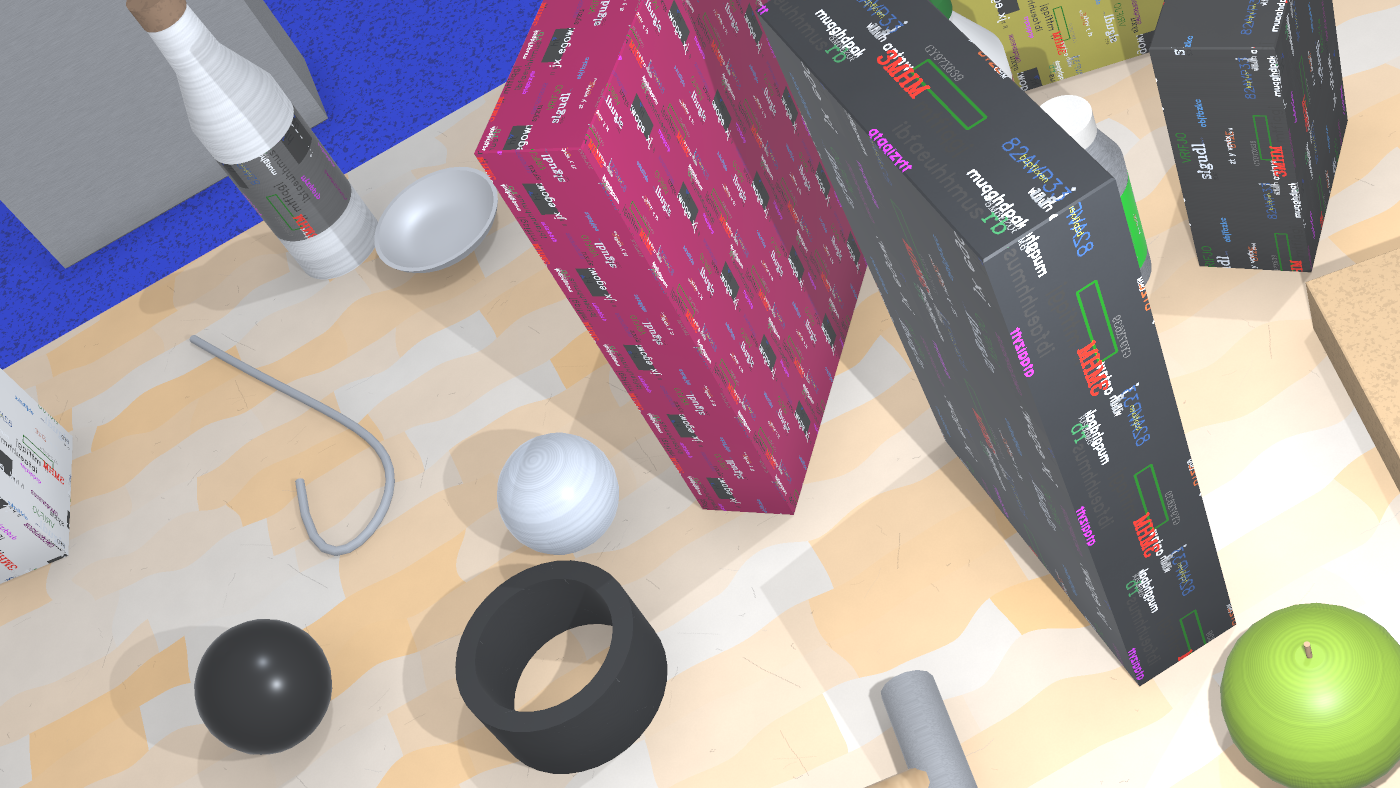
The actual distance between the ball located at (x=557, y=493) and the bowl located at (x=437, y=220) is close to 12.5 in.
The z-distance from the camera to the point at (x=907, y=634) is 36.6 in.
Seen from the camera, the box located at (x=1014, y=310) lies at a depth of 26.0 in.
